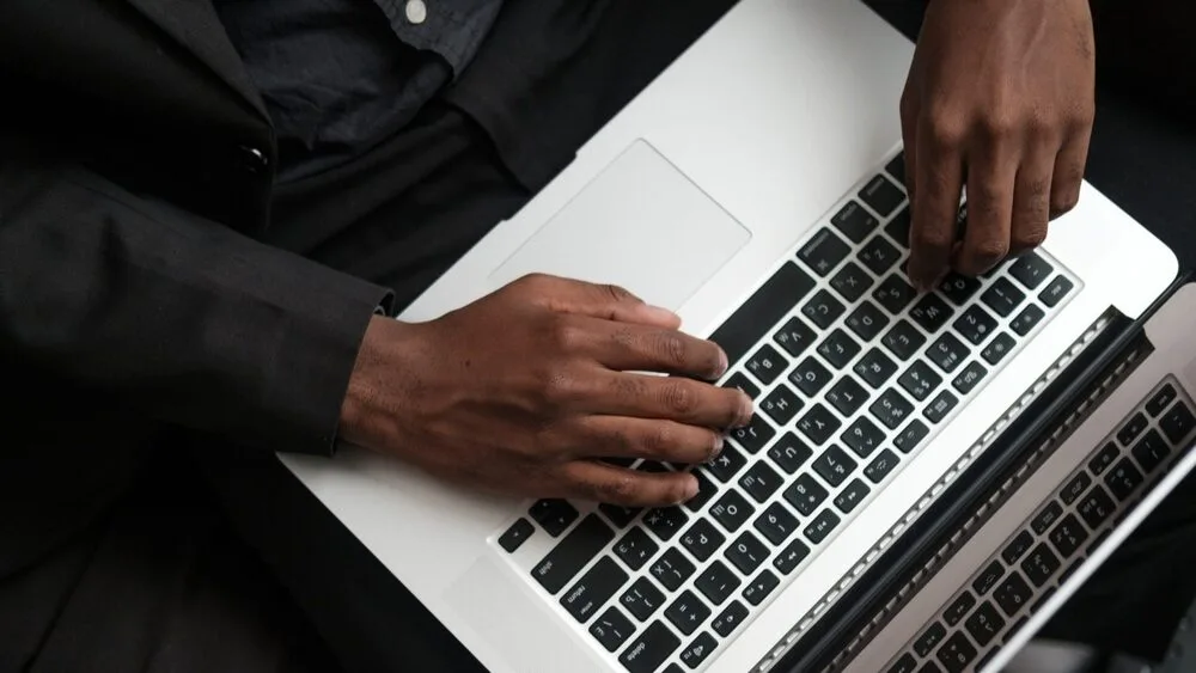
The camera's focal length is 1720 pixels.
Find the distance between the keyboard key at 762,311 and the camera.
Somewhere near 84.4 centimeters.
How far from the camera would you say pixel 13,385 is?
It's 88.1 centimeters away.
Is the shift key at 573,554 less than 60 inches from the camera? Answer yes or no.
yes
